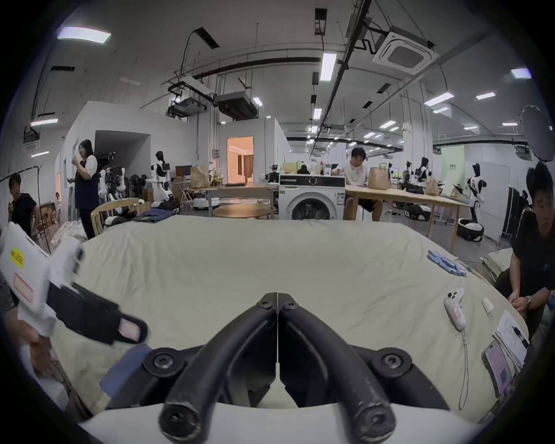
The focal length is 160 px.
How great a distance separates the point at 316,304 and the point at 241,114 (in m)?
6.390

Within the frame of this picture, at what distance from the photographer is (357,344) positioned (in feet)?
0.728

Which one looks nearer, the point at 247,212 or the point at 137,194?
the point at 247,212

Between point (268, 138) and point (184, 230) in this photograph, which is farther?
point (268, 138)

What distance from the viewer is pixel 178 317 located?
0.273 m

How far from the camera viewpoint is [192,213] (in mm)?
3587

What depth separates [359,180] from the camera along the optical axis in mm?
2086

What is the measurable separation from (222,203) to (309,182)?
3389 millimetres

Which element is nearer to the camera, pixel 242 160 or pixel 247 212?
pixel 247 212

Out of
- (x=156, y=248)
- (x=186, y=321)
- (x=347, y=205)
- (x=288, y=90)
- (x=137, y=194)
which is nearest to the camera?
(x=186, y=321)

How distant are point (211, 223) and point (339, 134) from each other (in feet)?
27.513

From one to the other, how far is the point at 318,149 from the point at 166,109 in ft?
22.182

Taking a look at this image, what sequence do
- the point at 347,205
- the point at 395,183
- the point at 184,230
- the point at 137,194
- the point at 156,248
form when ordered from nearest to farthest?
the point at 156,248, the point at 184,230, the point at 347,205, the point at 137,194, the point at 395,183

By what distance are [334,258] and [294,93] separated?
8.127 metres

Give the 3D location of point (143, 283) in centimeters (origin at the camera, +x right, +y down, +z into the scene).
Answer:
(-39.3, 17.9, 35.5)

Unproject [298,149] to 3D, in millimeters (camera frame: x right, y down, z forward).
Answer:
(1034, -3538, 7487)

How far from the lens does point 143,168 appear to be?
376.4cm

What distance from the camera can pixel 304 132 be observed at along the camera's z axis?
730.1 centimetres

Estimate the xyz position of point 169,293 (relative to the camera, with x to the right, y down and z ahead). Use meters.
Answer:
(-0.281, 0.185, 0.341)

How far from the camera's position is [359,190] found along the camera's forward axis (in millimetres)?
1324

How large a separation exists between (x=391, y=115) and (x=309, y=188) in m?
7.308

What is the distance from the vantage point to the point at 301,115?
6813 mm

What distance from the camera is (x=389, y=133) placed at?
6016mm
